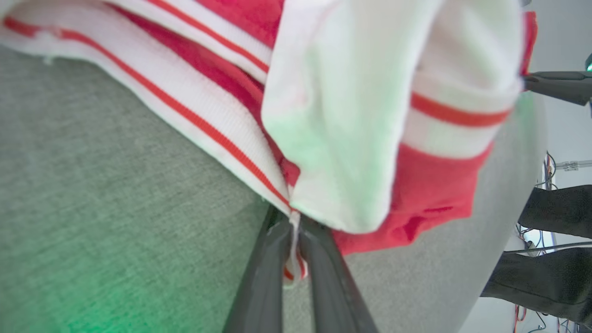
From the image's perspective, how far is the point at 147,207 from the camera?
3.08 inches

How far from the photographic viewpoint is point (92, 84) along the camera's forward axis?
7.5cm

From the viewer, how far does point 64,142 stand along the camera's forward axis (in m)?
0.071

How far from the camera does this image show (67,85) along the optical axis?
7.2 cm

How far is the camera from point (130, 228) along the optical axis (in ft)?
0.249

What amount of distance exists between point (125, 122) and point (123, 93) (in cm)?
1.0

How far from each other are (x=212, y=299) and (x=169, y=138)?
6.2cm

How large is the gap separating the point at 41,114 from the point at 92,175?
0.97 inches

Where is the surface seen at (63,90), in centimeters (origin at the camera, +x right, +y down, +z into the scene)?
(-7.6, -2.2, 7.2)

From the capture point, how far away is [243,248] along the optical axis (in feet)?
0.295

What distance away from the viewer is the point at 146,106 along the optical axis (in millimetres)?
80

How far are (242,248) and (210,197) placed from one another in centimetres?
2.4

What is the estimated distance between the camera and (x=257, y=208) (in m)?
0.094

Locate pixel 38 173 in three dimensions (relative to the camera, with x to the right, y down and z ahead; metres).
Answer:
(-0.080, 0.005, 0.067)

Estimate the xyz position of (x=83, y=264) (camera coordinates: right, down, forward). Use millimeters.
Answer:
(-67, 34, 70)

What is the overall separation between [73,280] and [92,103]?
57mm

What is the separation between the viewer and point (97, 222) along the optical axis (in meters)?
0.072
